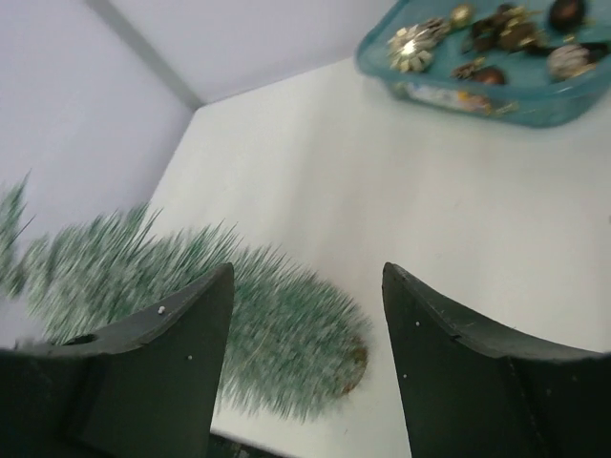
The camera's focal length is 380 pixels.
how far in front of the tool tip is the tray seen at (x=536, y=102), along the approach

approximately 28.3 cm

Left/right offset of the tray seen at (x=536, y=102) with respect to the end effector?

right by 24.9 cm

